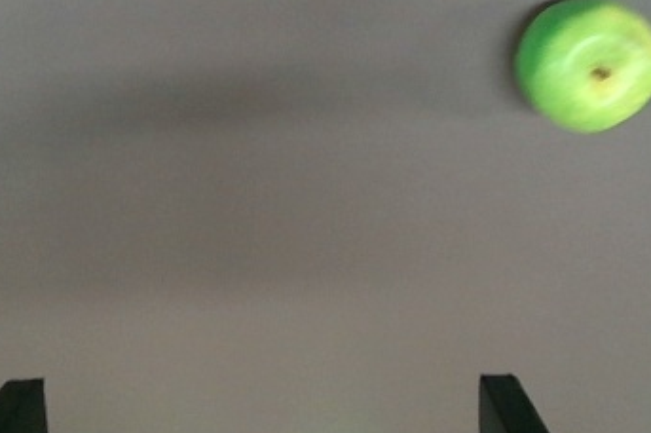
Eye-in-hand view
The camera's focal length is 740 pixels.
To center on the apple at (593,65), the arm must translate right.
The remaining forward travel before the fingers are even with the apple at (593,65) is 26 cm.
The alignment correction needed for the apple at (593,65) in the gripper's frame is 17 cm right and 6 cm up.
